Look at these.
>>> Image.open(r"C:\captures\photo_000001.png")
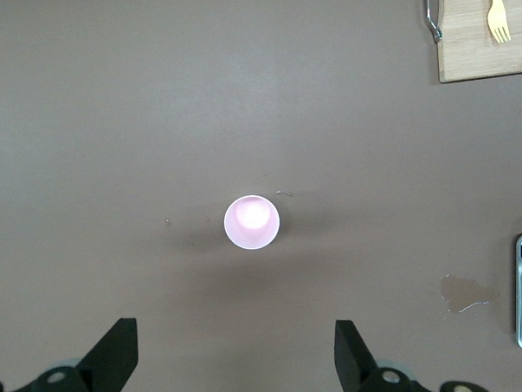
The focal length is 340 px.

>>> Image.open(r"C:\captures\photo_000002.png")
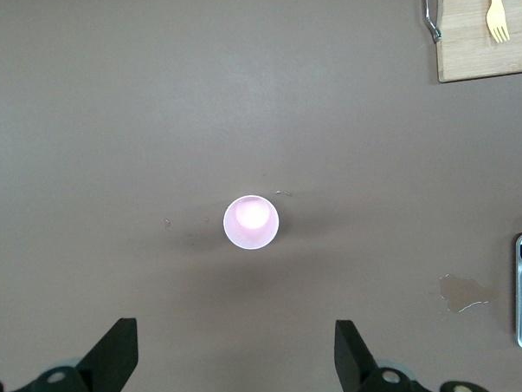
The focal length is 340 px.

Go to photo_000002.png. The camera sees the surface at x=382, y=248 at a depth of 0.555 m.
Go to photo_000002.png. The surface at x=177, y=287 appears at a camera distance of 0.560 m.
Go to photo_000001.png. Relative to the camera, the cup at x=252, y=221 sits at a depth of 0.542 m.
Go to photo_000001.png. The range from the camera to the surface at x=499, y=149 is 0.534 m.
